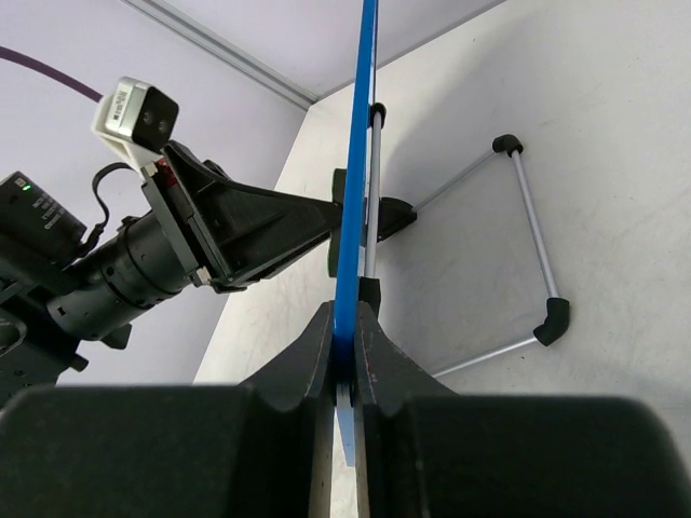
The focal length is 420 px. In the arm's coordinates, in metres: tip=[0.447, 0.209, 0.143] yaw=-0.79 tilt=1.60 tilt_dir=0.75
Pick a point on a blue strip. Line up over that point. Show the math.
Blue strip: pixel (353, 204)
Where the gripper would land: (558, 402)
Gap right in the picture ≈ 0.035 m (as if seen from straight overhead; perspective puts the point's pixel left of the landing spot)
Gap up in the picture ≈ 0.012 m
Picture right, in the arm's axes = (cos(yaw), sin(yaw)) = (cos(-0.79), sin(-0.79)) = (0.704, -0.710)
Picture up, in the arm's axes = (-sin(yaw), cos(yaw)) = (0.710, 0.704)
Move = gap right × picture right + gap up × picture up = 0.035 × (0.704, -0.710) + 0.012 × (0.710, 0.704) = (0.033, -0.016) m
Target = tip + move = (0.447, 0.209) + (0.033, -0.016) = (0.480, 0.193) m
Length of the move = √(0.033² + (-0.016)²) = 0.037 m
Lined up already (within 0.02 m)? 0.037 ≥ 0.02, so no
